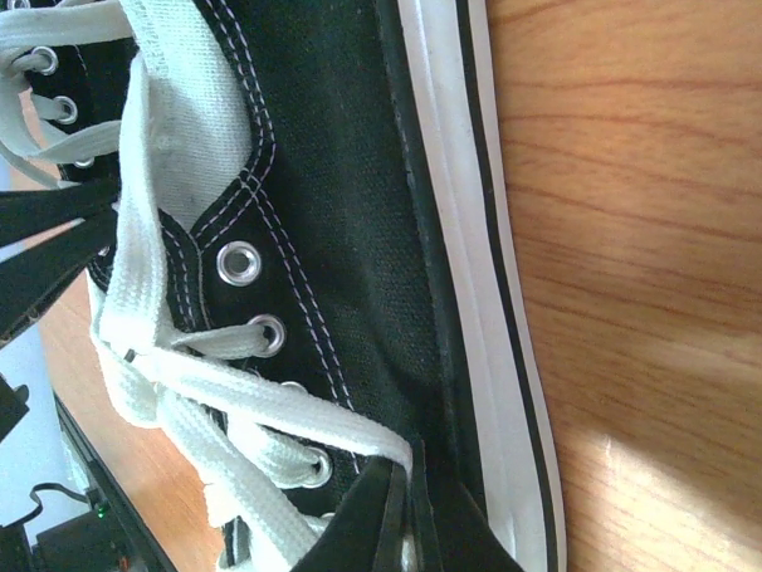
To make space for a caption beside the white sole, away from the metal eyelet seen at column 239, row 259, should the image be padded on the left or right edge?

Right.

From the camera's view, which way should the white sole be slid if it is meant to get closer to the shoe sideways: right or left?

Left.

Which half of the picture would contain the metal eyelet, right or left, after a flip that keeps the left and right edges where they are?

Left.

